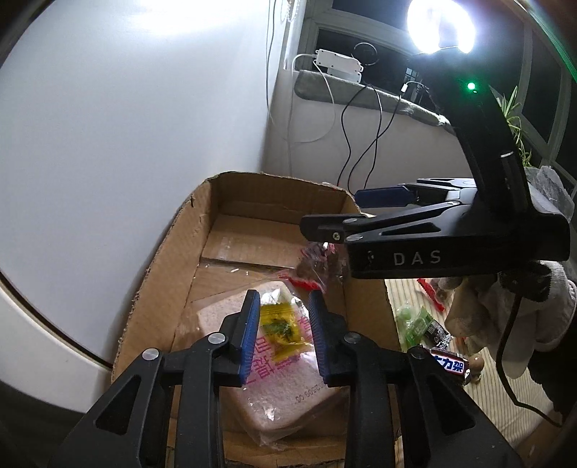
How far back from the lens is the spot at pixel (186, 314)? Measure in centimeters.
Approximately 17.5 centimeters
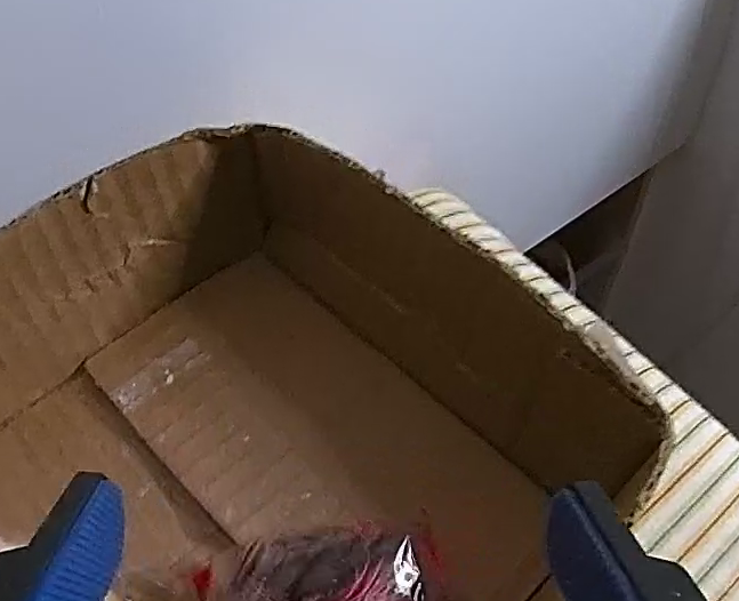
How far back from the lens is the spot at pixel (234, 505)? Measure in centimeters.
Approximately 19.3 centimeters
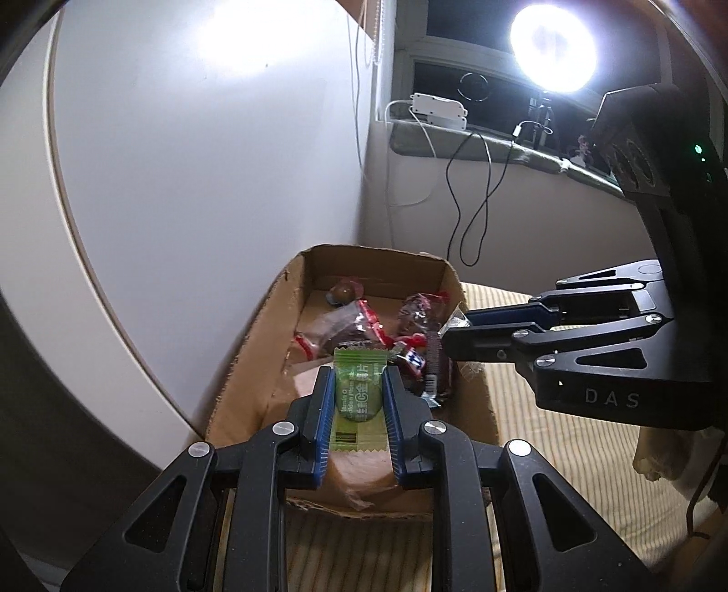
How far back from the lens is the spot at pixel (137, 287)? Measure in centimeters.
Approximately 10.3 centimeters
